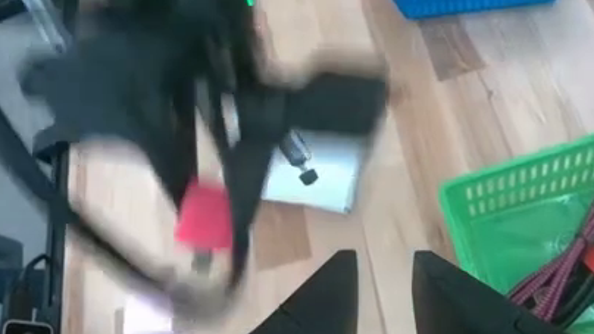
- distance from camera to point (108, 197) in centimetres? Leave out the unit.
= 45.9
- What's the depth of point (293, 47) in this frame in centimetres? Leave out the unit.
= 45.4
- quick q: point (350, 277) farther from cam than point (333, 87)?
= Nope
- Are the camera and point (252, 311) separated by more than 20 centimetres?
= Yep
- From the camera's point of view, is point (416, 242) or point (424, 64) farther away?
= point (424, 64)
